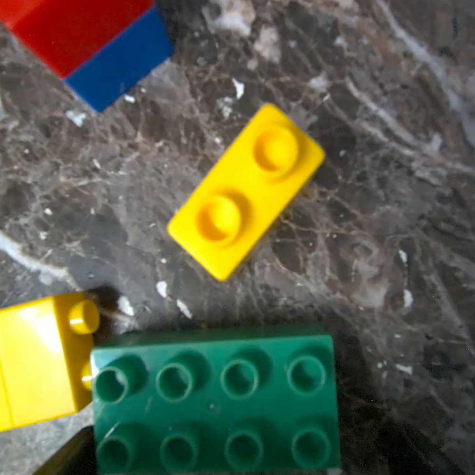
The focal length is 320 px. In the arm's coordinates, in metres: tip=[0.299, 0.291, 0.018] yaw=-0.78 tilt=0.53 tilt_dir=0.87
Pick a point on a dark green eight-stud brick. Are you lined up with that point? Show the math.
Dark green eight-stud brick: at (217, 400)
Where the gripper would land: (242, 440)
Offset right in the image ≈ -0.005 m
Offset up in the image ≈ 0.016 m
Image right, in the arm's axes = (cos(yaw), sin(yaw)) = (cos(-0.78), sin(-0.78)) = (0.711, -0.703)
Image up, in the arm's axes = (-sin(yaw), cos(yaw)) = (0.703, 0.711)
Move = offset right × image right + offset up × image up = -0.005 × (0.711, -0.703) + 0.016 × (0.703, 0.711) = (0.008, 0.015) m
Target = tip + move = (0.299, 0.291) + (0.008, 0.015) = (0.307, 0.306) m
Length of the move = √(0.008² + 0.015²) = 0.017 m
Lined up (within 0.02 m)? 0.017 < 0.02, so yes
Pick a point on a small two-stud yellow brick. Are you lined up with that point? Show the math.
Small two-stud yellow brick: at (245, 193)
Where the gripper would land: (242, 440)
Offset right in the image ≈ 0.002 m
Offset up in the image ≈ 0.060 m
Image right, in the arm's axes = (cos(yaw), sin(yaw)) = (cos(-0.78), sin(-0.78)) = (0.711, -0.703)
Image up, in the arm's axes = (-sin(yaw), cos(yaw)) = (0.703, 0.711)
Move = offset right × image right + offset up × image up = 0.002 × (0.711, -0.703) + 0.060 × (0.703, 0.711) = (0.044, 0.041) m
Target = tip + move = (0.299, 0.291) + (0.044, 0.041) = (0.343, 0.332) m
Length of the move = √(0.044² + 0.041²) = 0.060 m
Lined up (within 0.02 m)? 0.060 ≥ 0.02, so no
